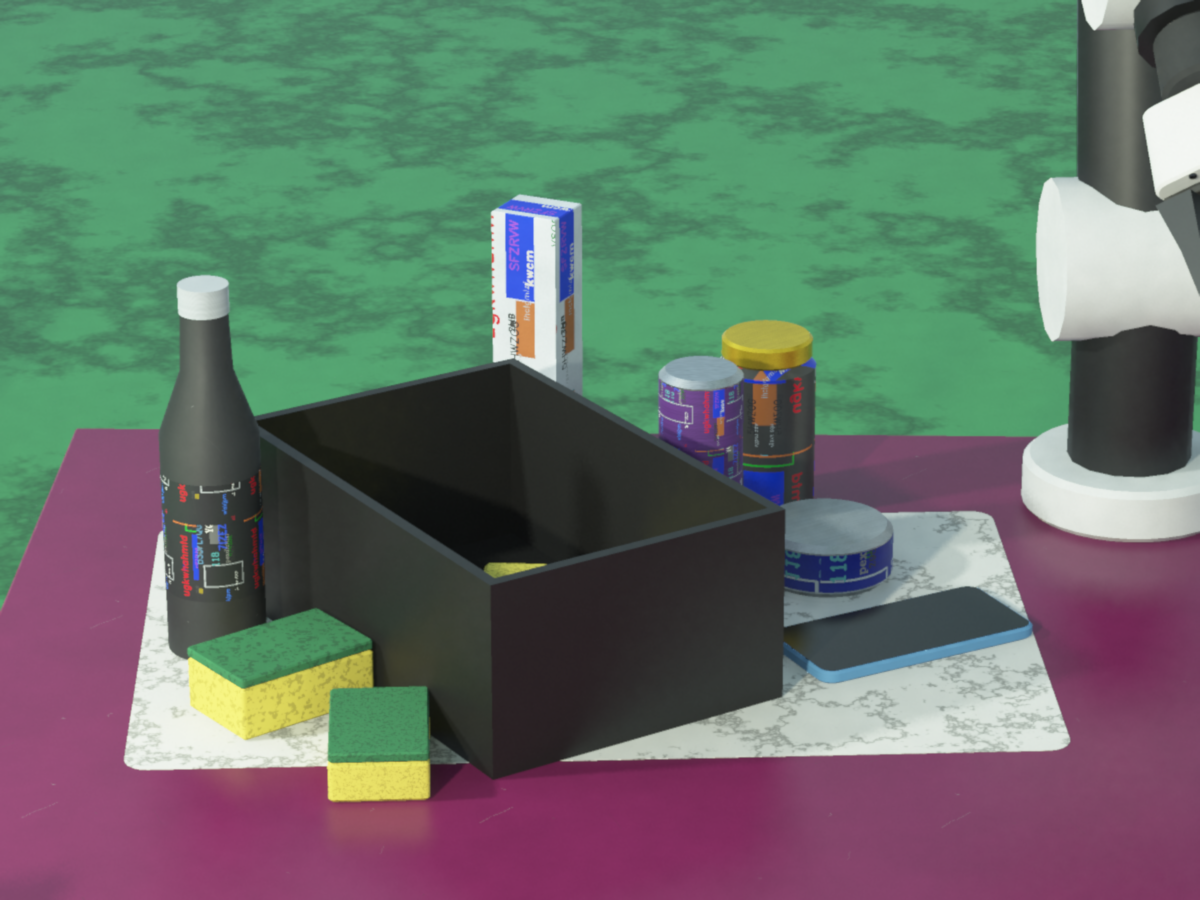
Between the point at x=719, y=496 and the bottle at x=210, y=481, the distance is 0.30 meters.
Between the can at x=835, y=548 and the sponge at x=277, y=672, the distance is 0.38 meters.
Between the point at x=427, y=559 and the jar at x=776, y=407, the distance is 0.38 meters.
